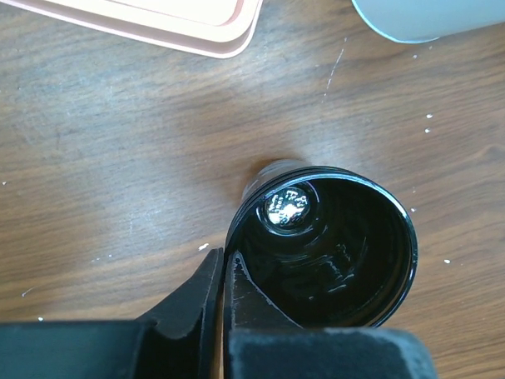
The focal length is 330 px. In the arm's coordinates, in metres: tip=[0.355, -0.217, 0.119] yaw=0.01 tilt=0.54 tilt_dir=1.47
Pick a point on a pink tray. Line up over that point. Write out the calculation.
Pink tray: pixel (182, 31)
Spot straight below the gripper: (222, 194)
Error right in the picture ≈ -0.024 m
Error up in the picture ≈ 0.110 m
Picture right, in the arm's axes = (cos(yaw), sin(yaw)) = (cos(0.01), sin(0.01)) = (1.000, 0.010)
Picture up, in the arm's axes = (-sin(yaw), cos(yaw)) = (-0.010, 1.000)
Move = error right × picture right + error up × picture up = -0.024 × (1.000, 0.010) + 0.110 × (-0.010, 1.000) = (-0.025, 0.110) m
New position = tip + move = (0.355, -0.217) + (-0.025, 0.110) = (0.330, -0.107) m
Length of the move = √((-0.025)² + 0.110²) = 0.113 m
Lined up to begin with (within 0.02 m)? 0.113 ≥ 0.02, so no
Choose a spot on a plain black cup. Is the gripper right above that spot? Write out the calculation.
Plain black cup: pixel (324, 241)
Spot straight below the gripper: (222, 194)
Error right in the picture ≈ 0.062 m
Error up in the picture ≈ -0.014 m
Picture right, in the arm's axes = (cos(yaw), sin(yaw)) = (cos(0.01), sin(0.01)) = (1.000, 0.010)
Picture up, in the arm's axes = (-sin(yaw), cos(yaw)) = (-0.010, 1.000)
Move = error right × picture right + error up × picture up = 0.062 × (1.000, 0.010) + (-0.014) × (-0.010, 1.000) = (0.062, -0.013) m
New position = tip + move = (0.355, -0.217) + (0.062, -0.013) = (0.417, -0.230) m
Length of the move = √(0.062² + (-0.013)²) = 0.063 m
Lined up (within 0.02 m)? 0.063 ≥ 0.02, so no
